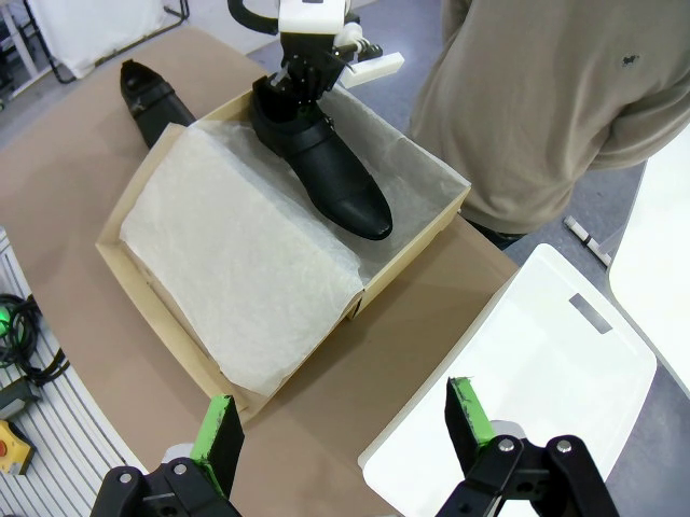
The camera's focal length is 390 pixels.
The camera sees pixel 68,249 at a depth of 52 centimetres.
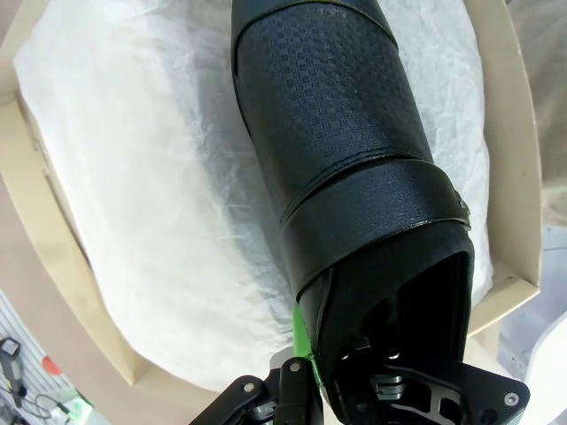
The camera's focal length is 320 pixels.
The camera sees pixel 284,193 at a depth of 11 centimetres.
